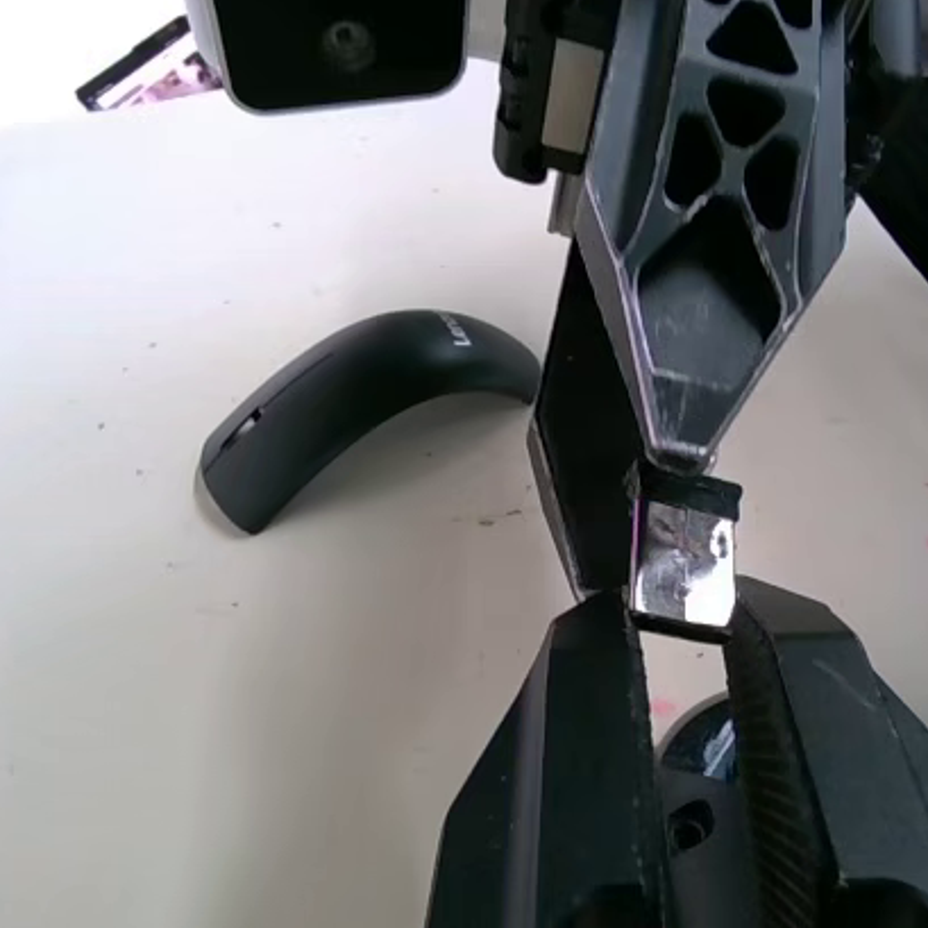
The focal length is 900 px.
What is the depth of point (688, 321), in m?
0.092
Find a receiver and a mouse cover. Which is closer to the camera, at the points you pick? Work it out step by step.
Receiver: pixel (681, 572), depth ≈ 9.3 cm
Mouse cover: pixel (357, 409), depth ≈ 27.0 cm
Comparison: 9.3 < 27.0
Closer to the camera: receiver
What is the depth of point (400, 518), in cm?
26.5
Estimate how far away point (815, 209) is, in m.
0.095
